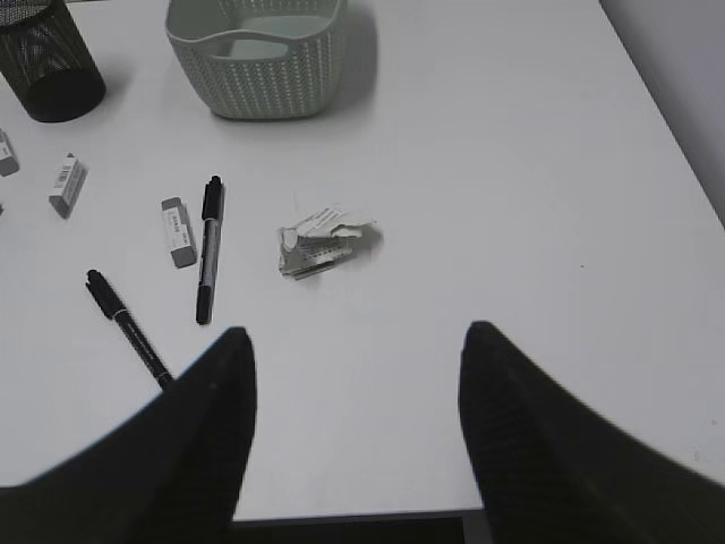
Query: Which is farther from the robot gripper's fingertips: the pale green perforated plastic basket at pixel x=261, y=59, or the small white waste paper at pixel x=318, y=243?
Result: pale green perforated plastic basket
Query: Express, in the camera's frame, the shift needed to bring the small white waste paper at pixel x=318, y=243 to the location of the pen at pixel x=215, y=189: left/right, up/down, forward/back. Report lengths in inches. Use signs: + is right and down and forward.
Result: [-3.5, -1.7, 1.8]
